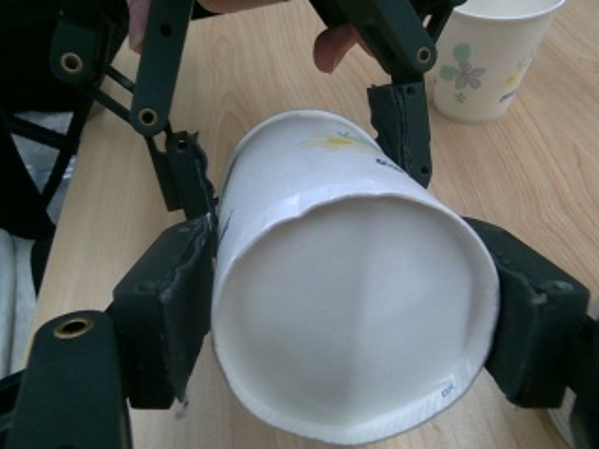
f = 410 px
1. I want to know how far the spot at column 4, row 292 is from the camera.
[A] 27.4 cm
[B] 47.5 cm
A
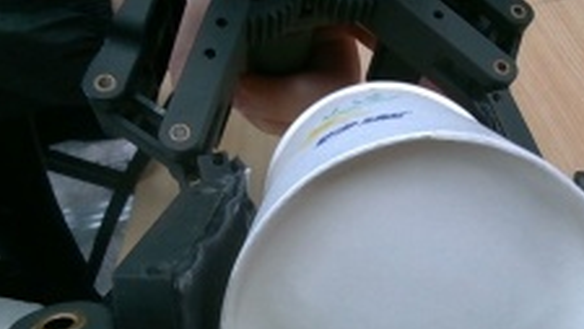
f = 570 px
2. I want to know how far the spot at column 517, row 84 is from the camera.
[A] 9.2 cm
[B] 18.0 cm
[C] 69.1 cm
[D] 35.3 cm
D
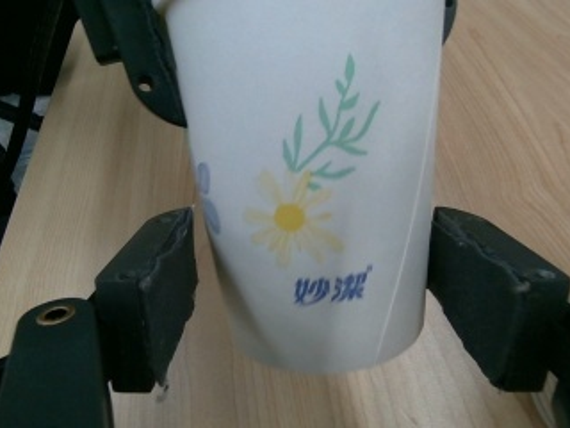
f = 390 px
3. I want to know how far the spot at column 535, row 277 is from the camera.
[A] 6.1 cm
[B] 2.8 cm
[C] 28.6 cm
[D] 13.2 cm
A
